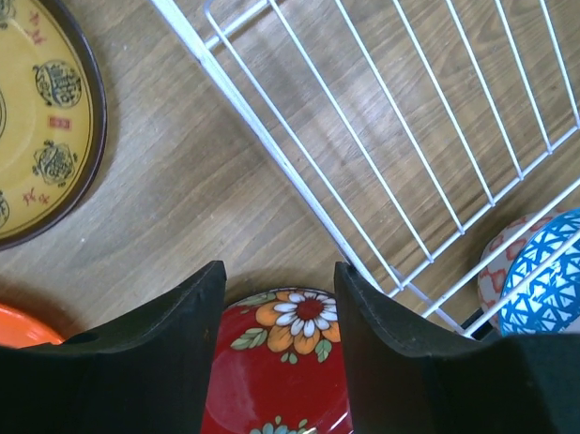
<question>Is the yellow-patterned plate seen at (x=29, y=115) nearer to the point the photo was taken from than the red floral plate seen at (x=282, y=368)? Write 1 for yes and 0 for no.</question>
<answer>1</answer>
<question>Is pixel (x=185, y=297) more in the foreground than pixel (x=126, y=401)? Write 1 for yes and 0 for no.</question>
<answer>0</answer>
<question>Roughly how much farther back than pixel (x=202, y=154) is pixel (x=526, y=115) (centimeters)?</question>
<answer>5.6</answer>
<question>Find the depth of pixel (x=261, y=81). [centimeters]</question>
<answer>21.7</answer>
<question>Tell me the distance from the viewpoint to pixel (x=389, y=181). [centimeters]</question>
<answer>25.7</answer>
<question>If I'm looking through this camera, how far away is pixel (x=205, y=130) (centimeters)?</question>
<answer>21.6</answer>
